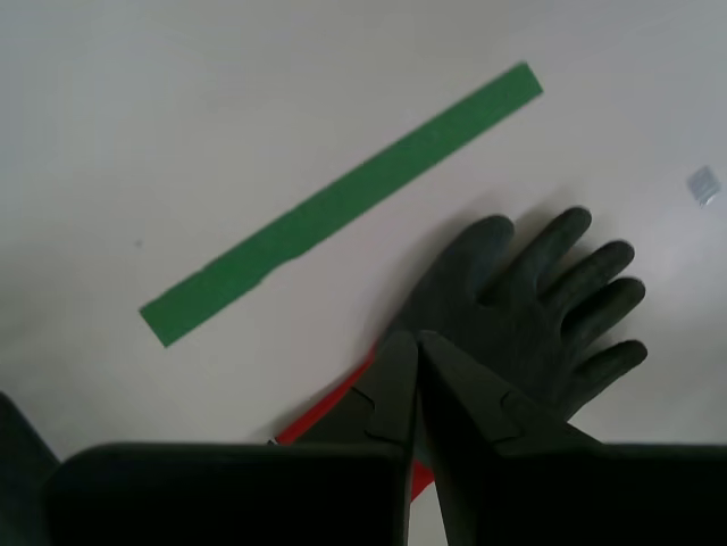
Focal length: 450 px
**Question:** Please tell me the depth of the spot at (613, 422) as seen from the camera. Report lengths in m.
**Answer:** approx. 0.304 meters

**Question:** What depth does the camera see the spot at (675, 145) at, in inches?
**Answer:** approx. 12.6 inches

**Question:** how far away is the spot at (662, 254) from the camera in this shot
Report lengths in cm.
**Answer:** approx. 31.4 centimeters

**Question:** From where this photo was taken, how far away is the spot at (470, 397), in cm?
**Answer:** approx. 6.9 centimeters

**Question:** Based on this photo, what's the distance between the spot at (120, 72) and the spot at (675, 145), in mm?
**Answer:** approx. 371 millimeters

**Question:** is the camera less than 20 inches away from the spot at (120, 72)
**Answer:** yep

